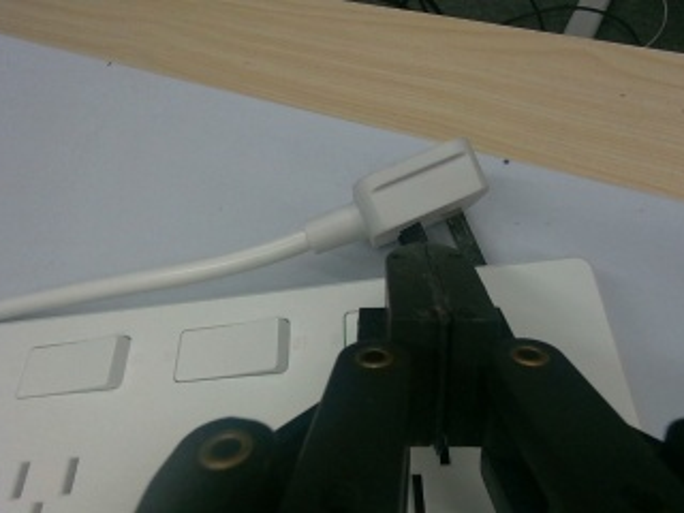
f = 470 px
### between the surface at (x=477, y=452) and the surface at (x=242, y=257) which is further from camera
surface at (x=242, y=257)

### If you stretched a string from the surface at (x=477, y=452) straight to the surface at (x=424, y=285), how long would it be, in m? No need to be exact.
0.03

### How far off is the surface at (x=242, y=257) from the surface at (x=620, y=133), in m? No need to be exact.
0.16

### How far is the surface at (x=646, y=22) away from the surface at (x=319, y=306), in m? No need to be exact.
1.33

